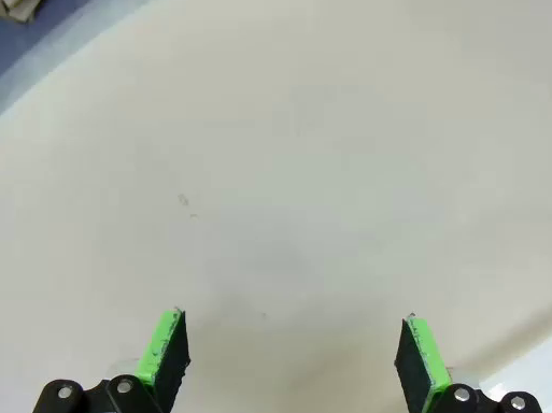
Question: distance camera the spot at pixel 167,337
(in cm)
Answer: 11.8 cm

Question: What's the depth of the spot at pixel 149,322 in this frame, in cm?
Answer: 24.3 cm

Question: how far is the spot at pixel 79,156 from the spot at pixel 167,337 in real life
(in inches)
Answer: 8.1 in

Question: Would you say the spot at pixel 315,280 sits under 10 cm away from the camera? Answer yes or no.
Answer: no

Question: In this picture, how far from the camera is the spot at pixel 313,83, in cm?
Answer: 25.3 cm

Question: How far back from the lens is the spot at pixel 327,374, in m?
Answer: 0.223 m

